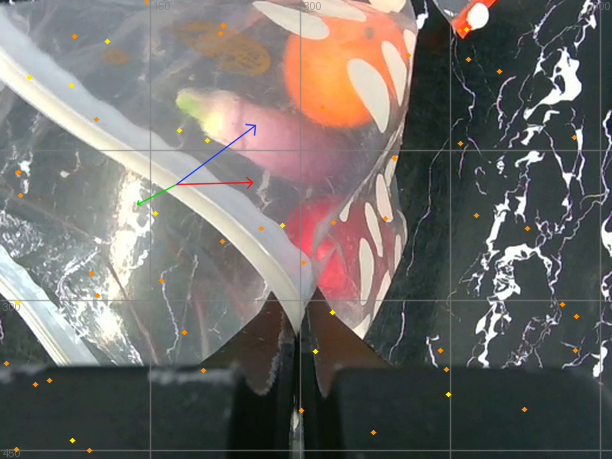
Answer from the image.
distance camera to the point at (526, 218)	374 mm
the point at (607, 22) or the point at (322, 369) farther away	The point at (607, 22)
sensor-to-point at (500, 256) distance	380 mm
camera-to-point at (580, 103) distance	357 mm
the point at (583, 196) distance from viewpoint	372 mm
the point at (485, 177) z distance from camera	367 mm
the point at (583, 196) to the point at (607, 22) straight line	132 mm
